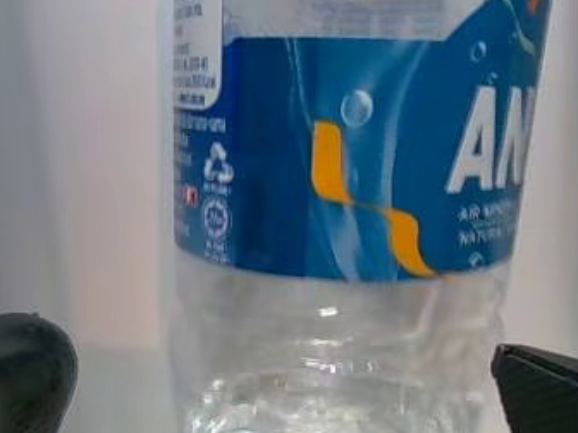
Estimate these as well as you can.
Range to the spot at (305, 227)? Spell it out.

Eleven centimetres

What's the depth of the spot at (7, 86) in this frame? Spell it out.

Thirteen centimetres

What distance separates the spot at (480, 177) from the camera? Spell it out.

Twelve centimetres

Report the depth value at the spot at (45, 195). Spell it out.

Fourteen centimetres

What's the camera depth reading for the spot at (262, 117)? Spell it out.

Eleven centimetres

